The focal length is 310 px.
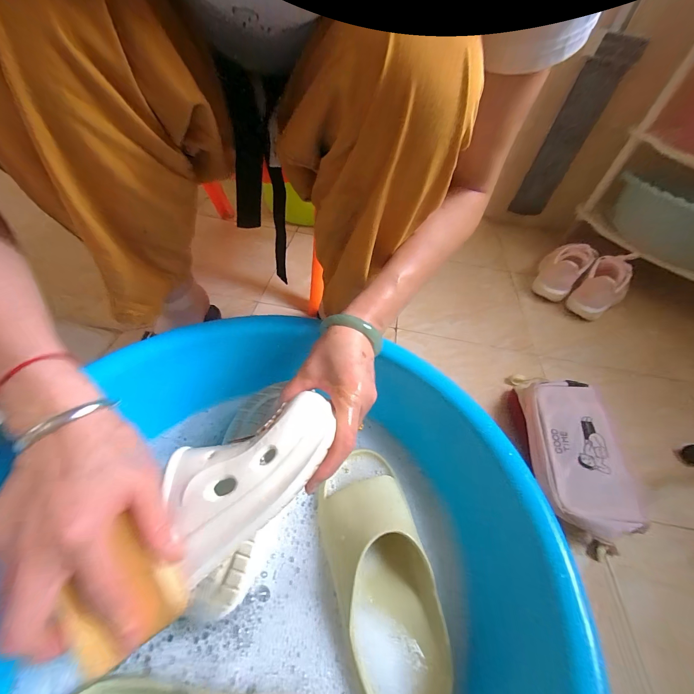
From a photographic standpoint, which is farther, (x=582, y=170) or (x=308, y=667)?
(x=582, y=170)

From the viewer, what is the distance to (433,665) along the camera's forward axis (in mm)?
268

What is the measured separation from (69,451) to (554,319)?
0.85 metres

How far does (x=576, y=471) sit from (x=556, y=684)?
0.885 ft

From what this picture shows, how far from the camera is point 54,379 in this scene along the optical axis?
21.2cm

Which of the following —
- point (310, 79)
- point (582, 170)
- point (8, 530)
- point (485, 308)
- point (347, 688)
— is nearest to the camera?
point (8, 530)

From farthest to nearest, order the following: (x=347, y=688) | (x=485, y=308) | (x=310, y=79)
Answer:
(x=485, y=308) → (x=347, y=688) → (x=310, y=79)

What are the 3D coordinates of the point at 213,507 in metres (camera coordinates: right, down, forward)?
(-0.104, 0.125, 0.239)

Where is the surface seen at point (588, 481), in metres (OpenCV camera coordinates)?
(0.320, 0.179, 0.407)

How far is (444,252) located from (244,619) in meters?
0.41

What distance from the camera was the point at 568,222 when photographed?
890 millimetres

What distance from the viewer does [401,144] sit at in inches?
8.05

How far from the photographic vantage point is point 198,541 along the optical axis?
235 mm

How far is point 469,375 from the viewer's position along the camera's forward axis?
60.8 centimetres

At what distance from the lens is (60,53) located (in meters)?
0.15

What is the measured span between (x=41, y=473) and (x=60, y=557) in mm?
52

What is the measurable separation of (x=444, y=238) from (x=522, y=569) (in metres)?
0.32

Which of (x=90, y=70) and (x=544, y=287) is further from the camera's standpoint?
(x=544, y=287)

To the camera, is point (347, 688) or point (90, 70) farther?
point (347, 688)

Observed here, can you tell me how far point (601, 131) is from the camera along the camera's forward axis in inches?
31.34

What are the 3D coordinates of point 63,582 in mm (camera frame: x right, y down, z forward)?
(-169, 141, 183)

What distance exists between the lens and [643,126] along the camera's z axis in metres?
0.71

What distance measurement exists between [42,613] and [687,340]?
1267mm
